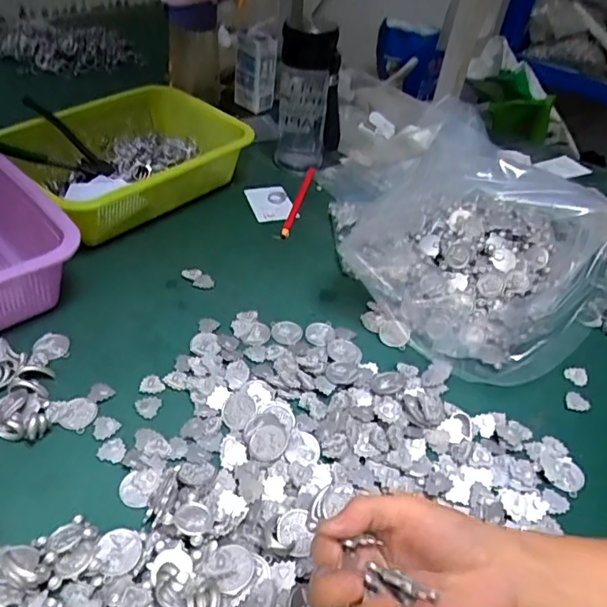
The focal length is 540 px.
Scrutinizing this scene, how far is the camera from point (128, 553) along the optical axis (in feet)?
1.15

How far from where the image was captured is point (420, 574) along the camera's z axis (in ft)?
0.98

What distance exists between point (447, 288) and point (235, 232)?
10.16 inches

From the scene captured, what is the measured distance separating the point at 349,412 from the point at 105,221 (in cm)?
33.5

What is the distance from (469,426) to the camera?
1.456 feet

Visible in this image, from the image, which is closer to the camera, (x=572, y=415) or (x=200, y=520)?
(x=200, y=520)

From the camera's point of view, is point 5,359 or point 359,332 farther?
point 359,332

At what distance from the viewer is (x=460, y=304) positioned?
518 millimetres

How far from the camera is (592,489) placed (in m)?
0.42

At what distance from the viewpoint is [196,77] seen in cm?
85.2

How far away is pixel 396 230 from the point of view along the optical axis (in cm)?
63.3

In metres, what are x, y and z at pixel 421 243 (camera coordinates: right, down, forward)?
(0.122, -0.062, 0.562)

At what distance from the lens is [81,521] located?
36.4 centimetres

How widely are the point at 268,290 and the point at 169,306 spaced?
102mm

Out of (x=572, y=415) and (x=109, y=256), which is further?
(x=109, y=256)

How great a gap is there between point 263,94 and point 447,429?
0.63 m

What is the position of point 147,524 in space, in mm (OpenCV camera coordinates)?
(-105, 150, 368)

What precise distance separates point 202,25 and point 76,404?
1.957ft

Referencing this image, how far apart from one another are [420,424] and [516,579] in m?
0.15

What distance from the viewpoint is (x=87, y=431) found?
1.377 ft

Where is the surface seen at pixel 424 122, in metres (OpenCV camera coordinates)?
(0.204, -0.305, 0.915)

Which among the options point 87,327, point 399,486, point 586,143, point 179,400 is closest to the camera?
point 399,486

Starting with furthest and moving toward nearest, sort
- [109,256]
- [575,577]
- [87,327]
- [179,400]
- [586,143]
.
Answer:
[586,143], [109,256], [87,327], [179,400], [575,577]
